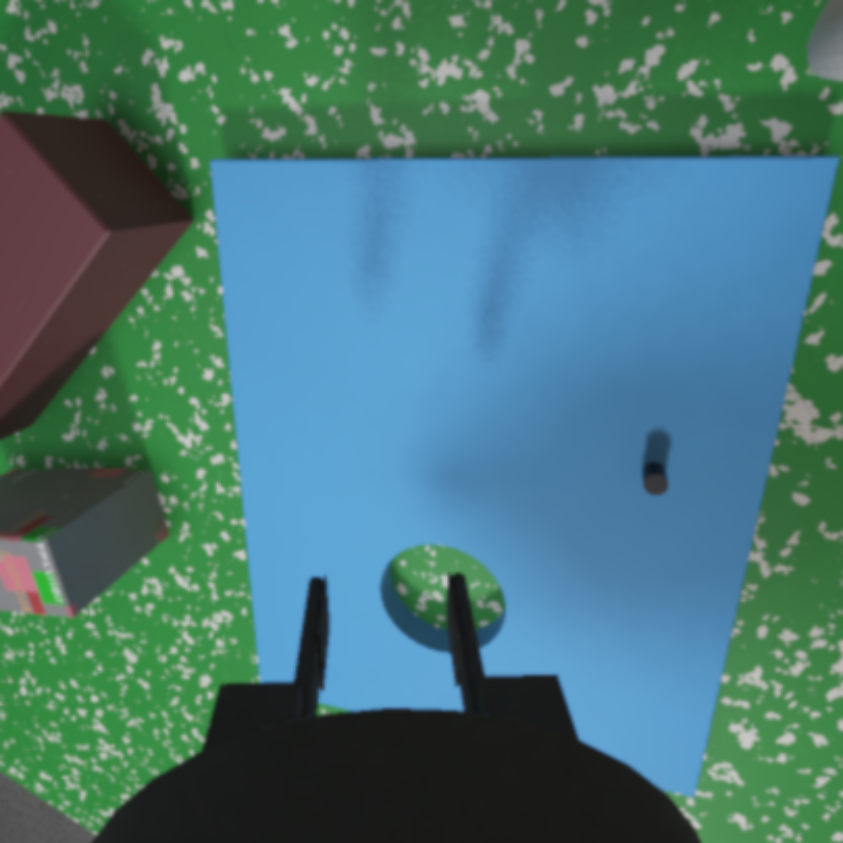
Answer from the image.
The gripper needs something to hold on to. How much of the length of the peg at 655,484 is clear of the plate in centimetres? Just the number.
0.7
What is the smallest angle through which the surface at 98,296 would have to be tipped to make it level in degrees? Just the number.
90
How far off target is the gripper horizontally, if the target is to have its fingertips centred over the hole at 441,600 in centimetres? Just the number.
3.5
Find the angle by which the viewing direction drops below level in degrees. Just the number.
64
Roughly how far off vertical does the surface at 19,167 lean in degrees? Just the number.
90
